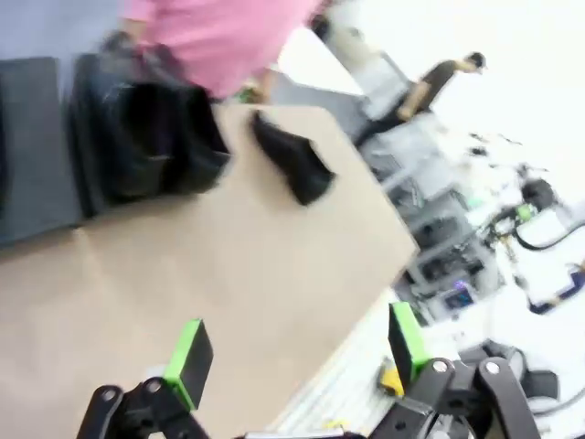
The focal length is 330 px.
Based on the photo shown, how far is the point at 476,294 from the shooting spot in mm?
2584

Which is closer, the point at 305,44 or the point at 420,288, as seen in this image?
the point at 305,44

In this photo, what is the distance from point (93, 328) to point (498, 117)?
4223 mm

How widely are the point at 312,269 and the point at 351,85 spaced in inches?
46.07

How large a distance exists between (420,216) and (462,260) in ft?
1.788

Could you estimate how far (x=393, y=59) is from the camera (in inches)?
157.09

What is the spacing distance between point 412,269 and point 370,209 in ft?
6.641

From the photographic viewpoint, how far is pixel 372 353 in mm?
871

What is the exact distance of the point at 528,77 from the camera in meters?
2.939

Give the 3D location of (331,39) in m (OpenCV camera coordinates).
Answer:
(0.551, -2.762, 4.420)

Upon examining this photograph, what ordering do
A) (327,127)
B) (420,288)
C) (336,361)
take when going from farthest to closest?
(420,288) > (327,127) > (336,361)

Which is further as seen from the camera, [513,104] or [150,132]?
[513,104]

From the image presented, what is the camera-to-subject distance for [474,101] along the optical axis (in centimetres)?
345.3

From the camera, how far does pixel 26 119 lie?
29.9 centimetres

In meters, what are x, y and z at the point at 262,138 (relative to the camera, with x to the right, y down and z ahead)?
(-0.072, -0.198, 0.742)

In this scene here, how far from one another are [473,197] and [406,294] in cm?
101.1

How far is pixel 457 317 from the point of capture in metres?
0.847

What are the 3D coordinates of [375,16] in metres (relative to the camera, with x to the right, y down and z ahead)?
(1.126, -2.898, 3.914)

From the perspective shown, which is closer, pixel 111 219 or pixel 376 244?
pixel 111 219

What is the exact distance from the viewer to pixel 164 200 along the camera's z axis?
1.680ft

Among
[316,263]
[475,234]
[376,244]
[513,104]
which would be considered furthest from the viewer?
[513,104]

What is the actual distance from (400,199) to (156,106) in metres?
3.040

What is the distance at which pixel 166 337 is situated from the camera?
16.08 inches
